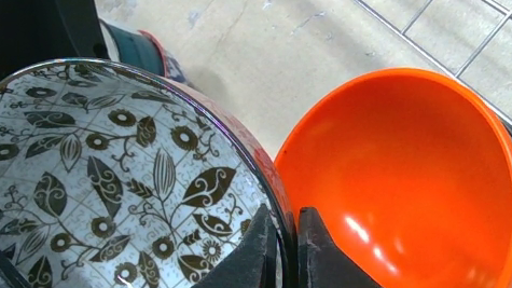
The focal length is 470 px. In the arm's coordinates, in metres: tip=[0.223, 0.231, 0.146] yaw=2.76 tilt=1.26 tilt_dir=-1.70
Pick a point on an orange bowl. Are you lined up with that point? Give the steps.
Orange bowl: pixel (397, 159)
Going straight down, the gripper lands at: (387, 237)
Gap right in the image ≈ 0.009 m
Gap up in the image ≈ 0.033 m
Image right, in the arm's axes = (cos(yaw), sin(yaw)) = (cos(2.76), sin(2.76)) = (-0.928, 0.372)
Image up, in the arm's axes = (-sin(yaw), cos(yaw)) = (-0.372, -0.928)
Move = gap right · image right + gap up · image up = 0.009 · (-0.928, 0.372) + 0.033 · (-0.372, -0.928) = (-0.021, -0.027) m
Target = tip + move = (0.223, 0.231) + (-0.021, -0.027) = (0.202, 0.204) m
Distance to move = √((-0.021)² + (-0.027)²) = 0.034 m
Lined up (within 0.02 m)? 0.034 ≥ 0.02, so no
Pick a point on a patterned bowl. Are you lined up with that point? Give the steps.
Patterned bowl: pixel (118, 178)
Going straight down, the gripper lands at: (387, 237)
Gap right in the image ≈ -0.054 m
Gap up in the image ≈ 0.015 m
Image right, in the arm's axes = (cos(yaw), sin(yaw)) = (cos(2.76), sin(2.76)) = (-0.928, 0.372)
Image up, in the arm's axes = (-sin(yaw), cos(yaw)) = (-0.372, -0.928)
Move = gap right · image right + gap up · image up = -0.054 · (-0.928, 0.372) + 0.015 · (-0.372, -0.928) = (0.045, -0.034) m
Target = tip + move = (0.223, 0.231) + (0.045, -0.034) = (0.268, 0.197) m
Distance to move = √(0.045² + (-0.034)²) = 0.056 m
Lined up (within 0.02 m)? 0.056 ≥ 0.02, so no
